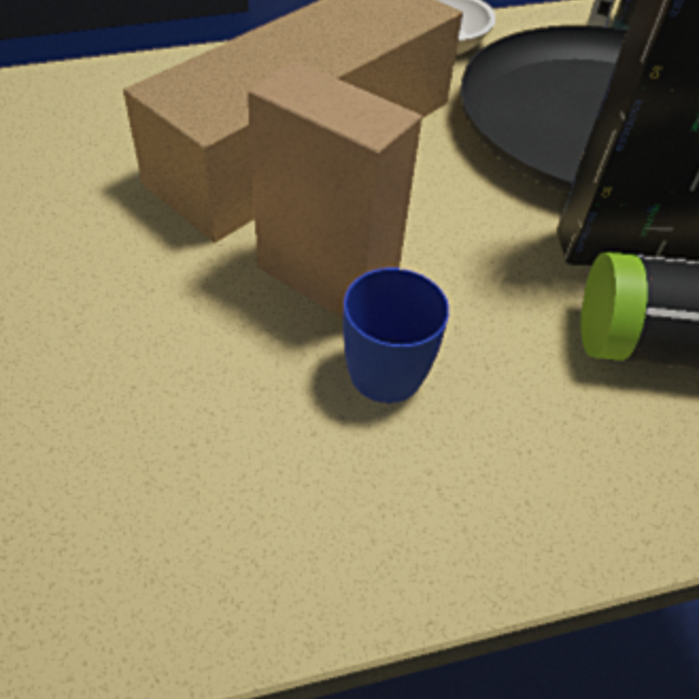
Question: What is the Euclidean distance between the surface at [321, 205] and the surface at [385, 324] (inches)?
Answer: 3.0 inches

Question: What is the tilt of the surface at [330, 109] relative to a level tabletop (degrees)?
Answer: 0°

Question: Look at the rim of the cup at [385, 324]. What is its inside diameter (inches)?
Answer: 1.9 inches

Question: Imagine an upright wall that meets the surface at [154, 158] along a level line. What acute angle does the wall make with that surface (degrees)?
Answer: 0°

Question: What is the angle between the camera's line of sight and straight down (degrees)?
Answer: 38°

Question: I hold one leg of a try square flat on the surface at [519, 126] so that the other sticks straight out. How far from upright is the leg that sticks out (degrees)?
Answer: 0°

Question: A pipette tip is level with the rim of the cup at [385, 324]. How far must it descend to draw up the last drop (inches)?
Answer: 2.0 inches

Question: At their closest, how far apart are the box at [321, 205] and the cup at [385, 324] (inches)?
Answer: 0.3 inches

